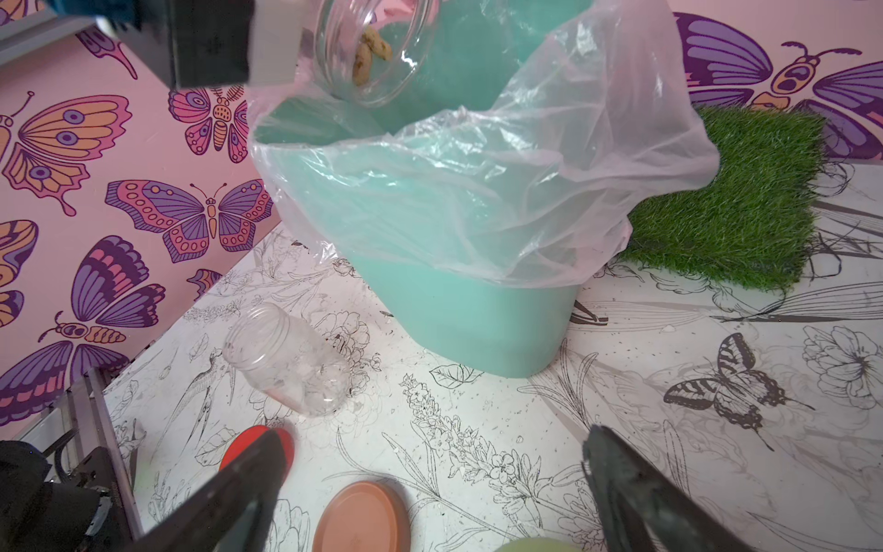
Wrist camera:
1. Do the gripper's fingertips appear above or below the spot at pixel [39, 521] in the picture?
In the picture, the gripper's fingertips are above the spot at pixel [39, 521].
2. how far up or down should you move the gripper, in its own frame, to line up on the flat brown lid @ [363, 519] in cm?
In the end effector frame, the vertical misalignment between the approach axis and the flat brown lid @ [363, 519] is 21.0cm down.
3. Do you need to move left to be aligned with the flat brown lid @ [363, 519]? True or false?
True
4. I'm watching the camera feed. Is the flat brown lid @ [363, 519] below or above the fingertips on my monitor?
In the picture, the flat brown lid @ [363, 519] is below the fingertips.
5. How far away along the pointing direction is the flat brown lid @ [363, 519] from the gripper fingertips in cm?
For the fingertips to be even with the flat brown lid @ [363, 519], the arm must advance 8.7cm.
